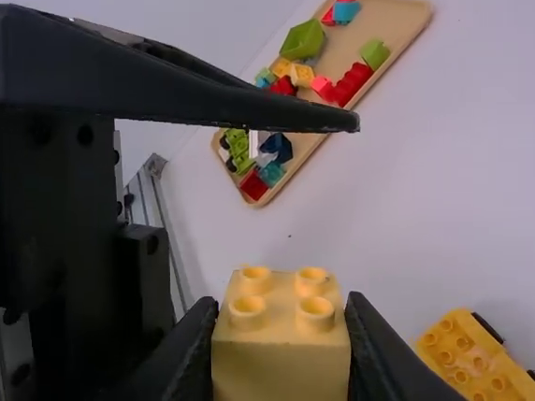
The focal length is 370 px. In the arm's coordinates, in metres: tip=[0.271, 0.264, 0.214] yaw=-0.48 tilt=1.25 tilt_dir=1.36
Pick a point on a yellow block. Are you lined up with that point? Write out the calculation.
Yellow block: at (281, 326)
Spot straight below the gripper: (282, 315)
Offset right in the picture ≈ 0.005 m
Offset up in the picture ≈ -0.005 m
Picture right, in the arm's axes = (cos(yaw), sin(yaw)) = (cos(-0.48), sin(-0.48)) = (0.887, -0.462)
Picture up, in the arm's axes = (-sin(yaw), cos(yaw)) = (0.462, 0.887)
Move = offset right × picture right + offset up × picture up = 0.005 × (0.887, -0.462) + (-0.005) × (0.462, 0.887) = (0.002, -0.007) m
New position = tip + move = (0.271, 0.264) + (0.002, -0.007) = (0.273, 0.257) m
Length of the move = √(0.002² + (-0.007)²) = 0.007 m
Lined up (within 0.02 m)? 0.007 < 0.02, so yes
